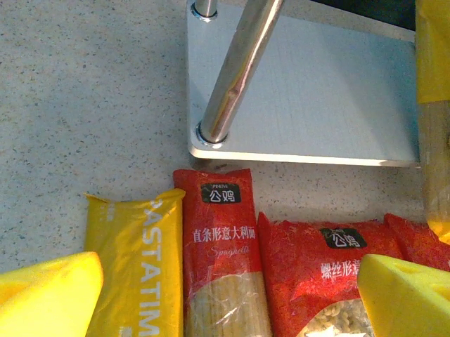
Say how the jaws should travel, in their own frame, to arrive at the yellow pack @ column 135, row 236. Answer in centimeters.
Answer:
Left 8.0 cm, down 8.7 cm and forward 11.3 cm
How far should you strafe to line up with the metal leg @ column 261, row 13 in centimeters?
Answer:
Right 1.7 cm
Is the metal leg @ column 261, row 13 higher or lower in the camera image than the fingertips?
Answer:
Higher
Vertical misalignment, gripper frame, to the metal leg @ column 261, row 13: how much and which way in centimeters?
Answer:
Up 8.0 cm
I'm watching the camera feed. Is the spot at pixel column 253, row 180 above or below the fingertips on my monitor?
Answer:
Above
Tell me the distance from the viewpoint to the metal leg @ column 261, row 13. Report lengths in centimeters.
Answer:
14.5 cm
